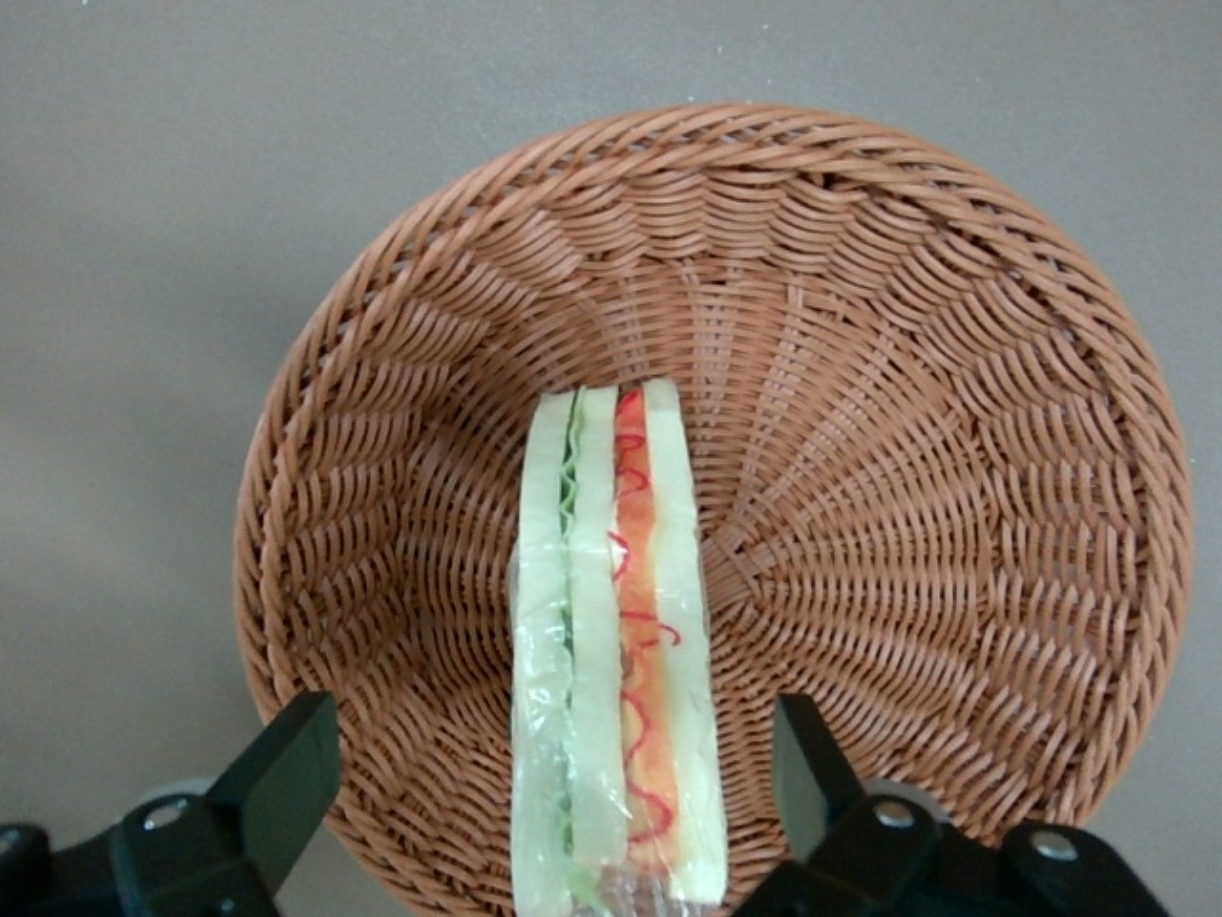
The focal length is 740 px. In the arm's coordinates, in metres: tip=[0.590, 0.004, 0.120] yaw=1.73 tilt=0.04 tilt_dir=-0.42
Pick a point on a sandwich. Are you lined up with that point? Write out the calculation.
Sandwich: pixel (617, 648)
Where the gripper would land: (568, 666)
Gap right in the picture ≈ 0.012 m
Gap up in the picture ≈ 0.002 m
Picture right, in the arm's axes = (cos(yaw), sin(yaw)) = (cos(1.73), sin(1.73)) = (-0.159, 0.987)
Picture up, in the arm's axes = (-sin(yaw), cos(yaw)) = (-0.987, -0.159)
Move = gap right × picture right + gap up × picture up = 0.012 × (-0.159, 0.987) + 0.002 × (-0.987, -0.159) = (-0.004, 0.012) m
New position = tip + move = (0.590, 0.004) + (-0.004, 0.012) = (0.586, 0.016) m
Length of the move = √((-0.004)² + 0.012²) = 0.013 m
Lined up (within 0.02 m)? 0.013 < 0.02, so yes
